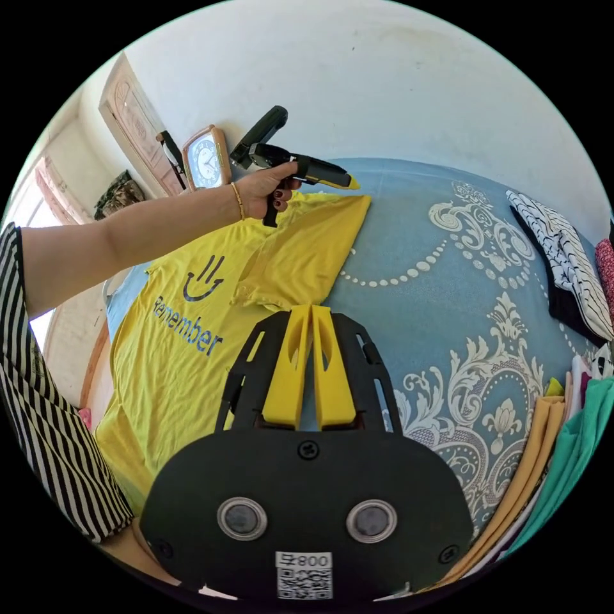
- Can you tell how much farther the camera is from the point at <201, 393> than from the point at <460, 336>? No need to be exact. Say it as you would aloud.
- Six centimetres
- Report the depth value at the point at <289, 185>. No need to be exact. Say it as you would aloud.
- Twenty-five centimetres
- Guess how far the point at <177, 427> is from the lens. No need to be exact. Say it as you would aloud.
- Twenty centimetres
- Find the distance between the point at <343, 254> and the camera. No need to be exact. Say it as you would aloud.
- Twenty-seven centimetres
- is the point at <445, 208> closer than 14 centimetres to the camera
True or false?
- False
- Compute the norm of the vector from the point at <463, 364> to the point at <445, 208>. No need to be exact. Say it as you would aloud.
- Thirty-two centimetres
